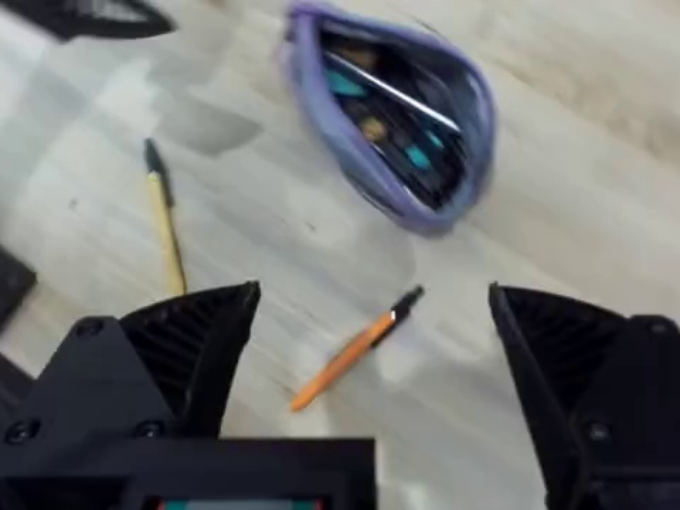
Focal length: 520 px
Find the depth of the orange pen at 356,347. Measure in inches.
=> 17 inches.
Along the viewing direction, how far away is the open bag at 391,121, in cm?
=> 44 centimeters.
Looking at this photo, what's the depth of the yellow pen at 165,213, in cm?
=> 46 centimeters.
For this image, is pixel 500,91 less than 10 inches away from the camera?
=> No.
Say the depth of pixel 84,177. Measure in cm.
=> 48 centimeters.
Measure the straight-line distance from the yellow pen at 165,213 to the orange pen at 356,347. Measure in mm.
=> 205 millimeters.
